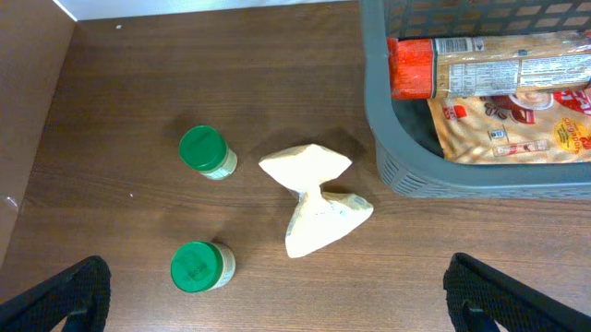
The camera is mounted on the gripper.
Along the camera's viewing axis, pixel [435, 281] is 0.43 m out.
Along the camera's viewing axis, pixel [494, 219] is 0.44 m out.
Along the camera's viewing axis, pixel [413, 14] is 0.41 m out.
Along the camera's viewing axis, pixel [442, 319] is 0.41 m out.
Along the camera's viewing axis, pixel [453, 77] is 0.40 m out.
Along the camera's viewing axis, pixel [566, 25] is 0.42 m out.
